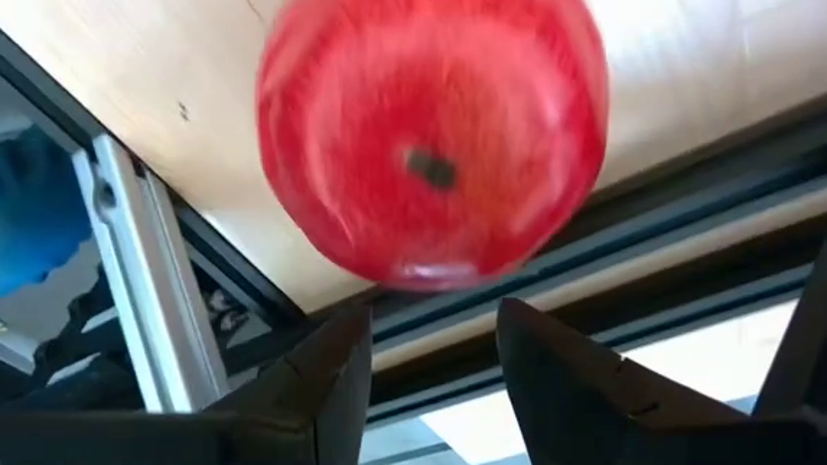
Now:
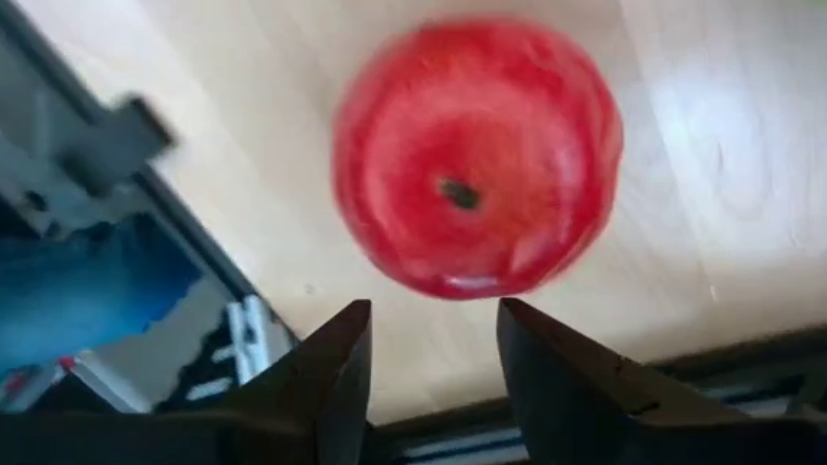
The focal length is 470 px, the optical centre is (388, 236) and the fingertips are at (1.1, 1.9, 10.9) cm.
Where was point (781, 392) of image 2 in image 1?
[815, 170]
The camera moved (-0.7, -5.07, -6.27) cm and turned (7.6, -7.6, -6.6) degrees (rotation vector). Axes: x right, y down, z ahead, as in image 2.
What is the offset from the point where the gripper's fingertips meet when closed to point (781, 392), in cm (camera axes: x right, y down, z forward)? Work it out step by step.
In image 1: (815, 170)
Lens distortion: small
Without the rotation = (815, 170) rotated by (-7.6, 7.6, 6.6) degrees = (945, 288)
Disparity in x = 945 - 781 = 164 px
Pixels from centre = 945 - 388 = 557 px
Depth = (focal length × move right - pixels from centre × move ahead) / disparity = (470 × (-0.7) - 557 × (-6.27)) / 164 = (-329 - (-3492.39)) / 164 = 3163.39 / 164 = 19.3 cm
Right of the camera ≈ 16.4 cm
Down from the camera ≈ 6.5 cm
Offset = (right, down, depth) - fingertips = (16.4, 6.5, 19.3) - (1.1, 1.9, 10.9) = (15.3, 4.6, 8.4) cm
Between the fingers? no
